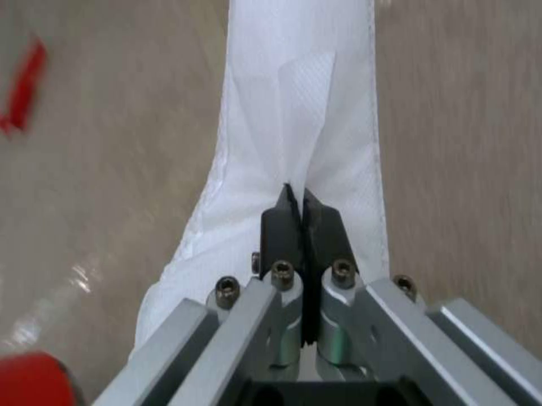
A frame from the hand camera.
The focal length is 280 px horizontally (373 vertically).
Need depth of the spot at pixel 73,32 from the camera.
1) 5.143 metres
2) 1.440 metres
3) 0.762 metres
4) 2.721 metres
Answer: 3)
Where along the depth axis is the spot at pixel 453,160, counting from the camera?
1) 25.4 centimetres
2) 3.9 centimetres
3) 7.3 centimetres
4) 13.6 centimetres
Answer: 1)
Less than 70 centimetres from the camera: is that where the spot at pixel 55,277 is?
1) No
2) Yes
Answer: 2)
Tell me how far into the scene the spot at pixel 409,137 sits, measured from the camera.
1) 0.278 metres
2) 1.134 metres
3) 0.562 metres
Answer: 1)
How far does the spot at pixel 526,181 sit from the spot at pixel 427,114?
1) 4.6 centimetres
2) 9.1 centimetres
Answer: 2)
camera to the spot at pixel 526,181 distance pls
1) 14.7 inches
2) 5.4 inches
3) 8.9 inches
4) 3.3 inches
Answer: 3)
